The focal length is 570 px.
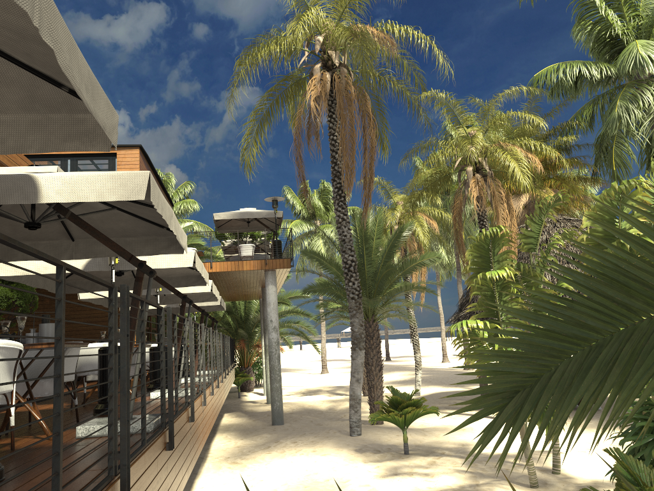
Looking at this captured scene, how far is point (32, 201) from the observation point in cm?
384

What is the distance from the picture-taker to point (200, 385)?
8012 millimetres

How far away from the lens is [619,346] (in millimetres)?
1204

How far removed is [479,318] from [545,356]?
17127 millimetres

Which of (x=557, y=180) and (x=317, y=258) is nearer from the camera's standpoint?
(x=317, y=258)

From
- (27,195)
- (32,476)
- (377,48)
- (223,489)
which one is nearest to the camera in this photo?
(32,476)

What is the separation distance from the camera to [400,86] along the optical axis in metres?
16.2

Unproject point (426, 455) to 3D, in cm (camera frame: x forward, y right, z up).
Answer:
(1149, 203, -448)

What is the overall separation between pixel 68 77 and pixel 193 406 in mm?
4870

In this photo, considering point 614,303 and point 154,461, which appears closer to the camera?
point 614,303

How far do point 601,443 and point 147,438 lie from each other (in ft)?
36.8

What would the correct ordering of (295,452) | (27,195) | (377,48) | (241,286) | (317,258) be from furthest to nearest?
(241,286) > (317,258) > (377,48) > (295,452) > (27,195)

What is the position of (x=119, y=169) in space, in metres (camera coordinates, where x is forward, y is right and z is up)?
(17.72, -6.50, 2.05)

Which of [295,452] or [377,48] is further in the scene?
[377,48]

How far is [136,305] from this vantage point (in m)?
4.91

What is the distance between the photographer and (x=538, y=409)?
1330mm

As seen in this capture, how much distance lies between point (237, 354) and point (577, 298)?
104 feet

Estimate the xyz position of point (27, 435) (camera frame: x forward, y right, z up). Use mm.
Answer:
(4867, -2577, -1721)

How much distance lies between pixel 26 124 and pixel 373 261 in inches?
571

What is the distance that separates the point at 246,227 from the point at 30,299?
34.9 feet

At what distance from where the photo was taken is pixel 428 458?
434 inches

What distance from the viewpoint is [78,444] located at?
415 cm

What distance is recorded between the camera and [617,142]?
23726 mm
